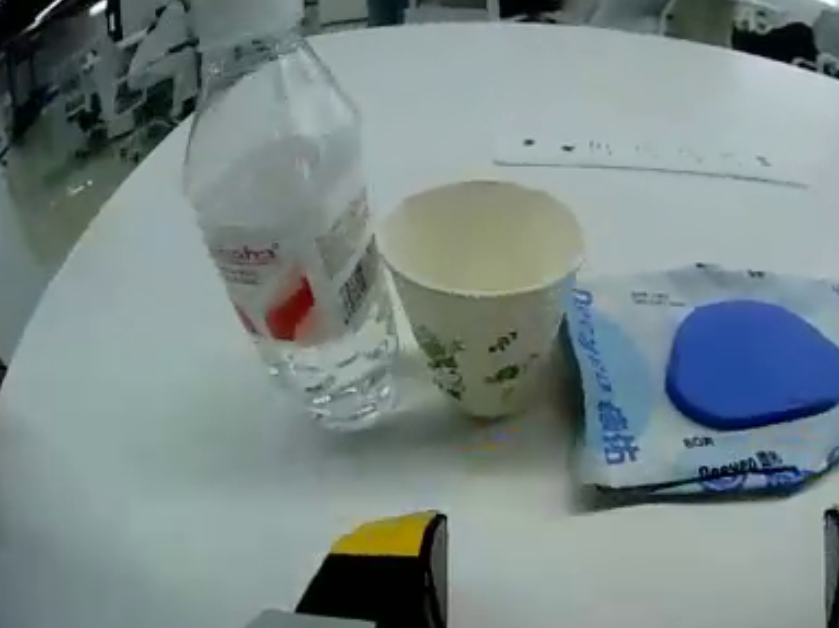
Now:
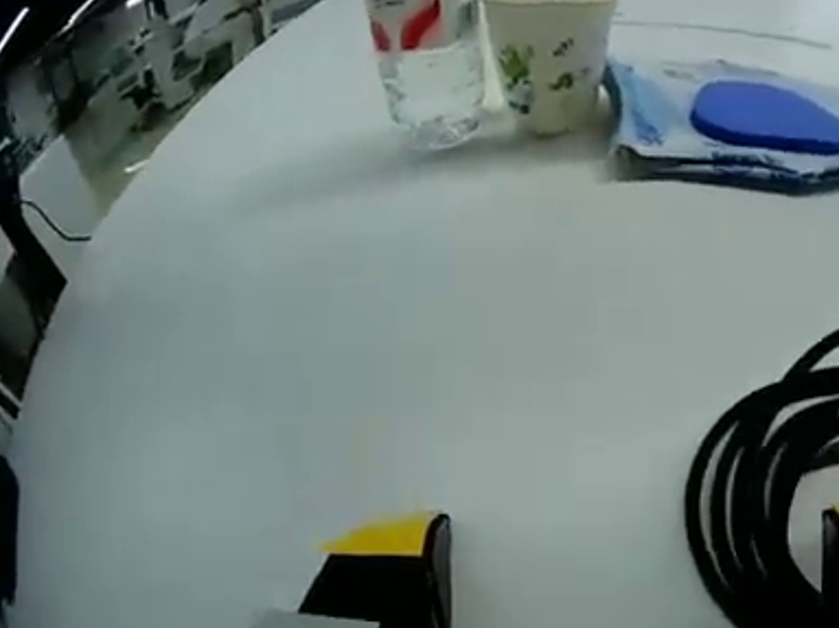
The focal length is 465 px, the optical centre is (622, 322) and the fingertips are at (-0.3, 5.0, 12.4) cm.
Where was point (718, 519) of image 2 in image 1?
out of view
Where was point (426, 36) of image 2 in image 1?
[302, 325]
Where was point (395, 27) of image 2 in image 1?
[257, 313]
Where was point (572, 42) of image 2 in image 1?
[515, 335]
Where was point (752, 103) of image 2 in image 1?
[740, 347]
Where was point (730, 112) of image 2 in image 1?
[717, 378]
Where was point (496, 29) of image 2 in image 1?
[407, 298]
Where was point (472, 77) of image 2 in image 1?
[379, 354]
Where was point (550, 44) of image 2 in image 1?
[485, 341]
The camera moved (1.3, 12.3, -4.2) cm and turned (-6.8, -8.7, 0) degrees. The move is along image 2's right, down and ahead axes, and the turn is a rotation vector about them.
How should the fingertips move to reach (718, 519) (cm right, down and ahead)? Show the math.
Same point in image 1: out of view, so can't triangulate
Depth by eye ≈ 12.7 cm
Right of the camera ≈ 2.9 cm
Down from the camera ≈ 5.8 cm
From the fingertips = (right, down, depth) - fingertips = (2.9, 5.8, 12.7) - (-0.3, 5.0, 12.4) = (3.2, 0.8, 0.3) cm
Between the fingers? maybe
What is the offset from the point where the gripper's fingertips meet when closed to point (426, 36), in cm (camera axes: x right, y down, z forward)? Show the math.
Same point in image 1: (302, 325)
Lens distortion: too large to triangulate
Depth by eye ≈ 17.6 cm
Right of the camera ≈ -9.4 cm
Down from the camera ≈ -13.7 cm
From the fingertips = (right, down, depth) - fingertips = (-9.4, -13.7, 17.6) - (-0.3, 5.0, 12.4) = (-9.1, -18.7, 5.2) cm
Between the fingers? no
